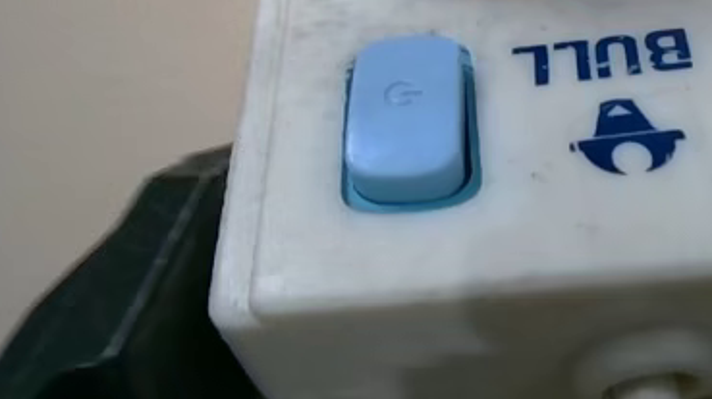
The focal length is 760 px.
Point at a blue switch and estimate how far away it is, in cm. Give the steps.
Pixel: (406, 139)
Endpoints: (348, 119), (465, 119)
Apparent size = 465 - 348 = 117 px
True size ~ 1.1 cm
Depth = focal length * true size / apparent size = 760 * 1.1 / 117 = 7.1 cm
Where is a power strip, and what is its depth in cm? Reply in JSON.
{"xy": [651, 226], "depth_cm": 6.5}
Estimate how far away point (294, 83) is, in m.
0.077
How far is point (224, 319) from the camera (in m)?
0.063
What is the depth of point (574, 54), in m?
0.077
